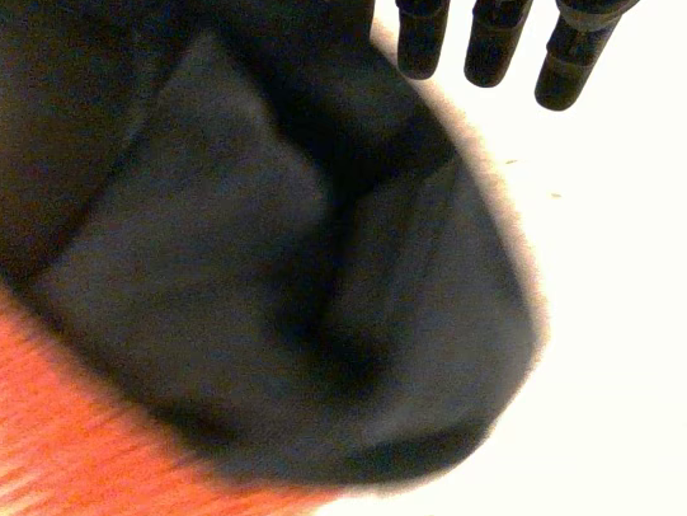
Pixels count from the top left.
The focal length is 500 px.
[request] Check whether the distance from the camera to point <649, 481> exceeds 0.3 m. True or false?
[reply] True.
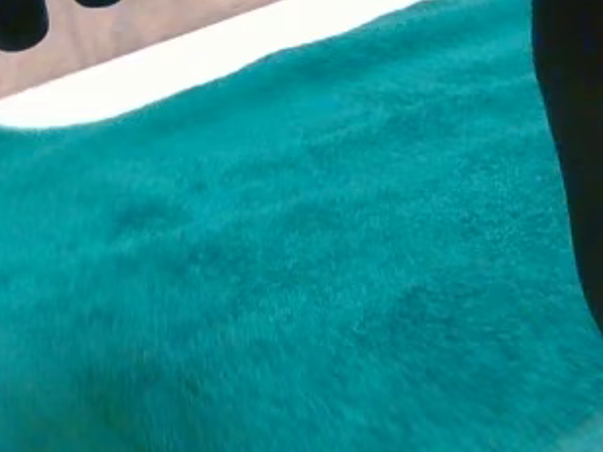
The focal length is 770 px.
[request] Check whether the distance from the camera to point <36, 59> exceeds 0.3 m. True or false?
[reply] True.
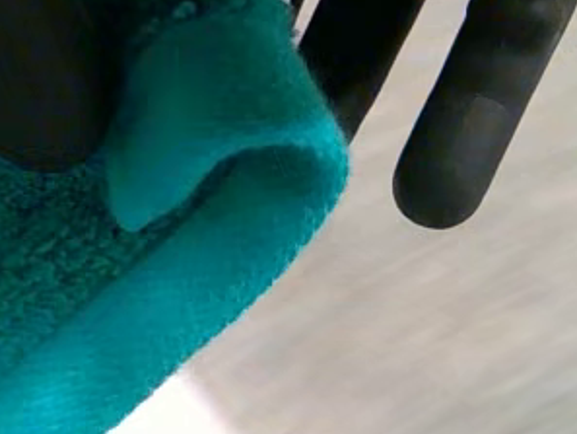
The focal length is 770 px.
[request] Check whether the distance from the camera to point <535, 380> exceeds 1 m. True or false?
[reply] False.
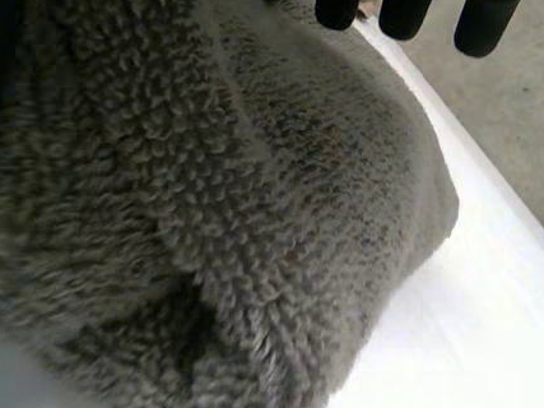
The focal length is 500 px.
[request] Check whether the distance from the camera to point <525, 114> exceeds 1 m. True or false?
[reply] False.
